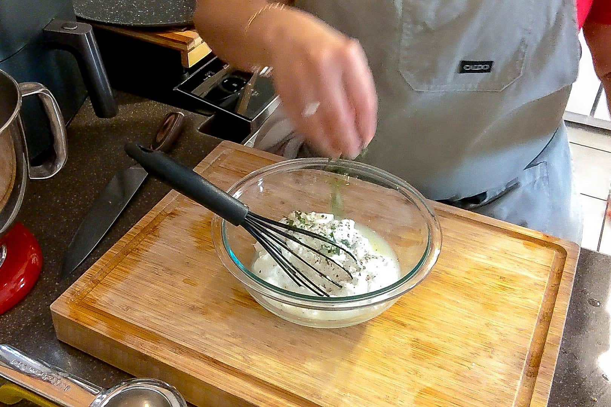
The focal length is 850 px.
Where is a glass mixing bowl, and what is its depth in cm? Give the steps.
Location: (346, 202)
Opposite edges: (212, 231), (439, 235)
Span in the image = √((439 - 212)² + (235 - 231)²) = 227 px
Real span ≈ 24.9 cm
Distance from the camera = focal length × real span / span in the image = 850 × 24.9 / 227 = 93.2 cm
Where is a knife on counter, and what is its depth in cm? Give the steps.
Location: (115, 198)
Opposite edges: (59, 277), (181, 113)
Span in the image = √((181 - 59)² + (277 - 113)²) = 204 px
Real span ≈ 22.9 cm
Distance from the camera = focal length × real span / span in the image = 850 × 22.9 / 204 = 95.4 cm
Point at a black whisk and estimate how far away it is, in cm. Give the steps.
Location: (241, 216)
Opposite edges: (127, 144), (350, 278)
Span in the image = √((350 - 127)² + (278 - 144)²) = 260 px
Real span ≈ 24.2 cm
Distance from the camera = focal length × real span / span in the image = 850 × 24.2 / 260 = 79.1 cm
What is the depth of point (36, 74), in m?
0.954
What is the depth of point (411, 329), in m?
0.821
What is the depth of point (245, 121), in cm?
116.0
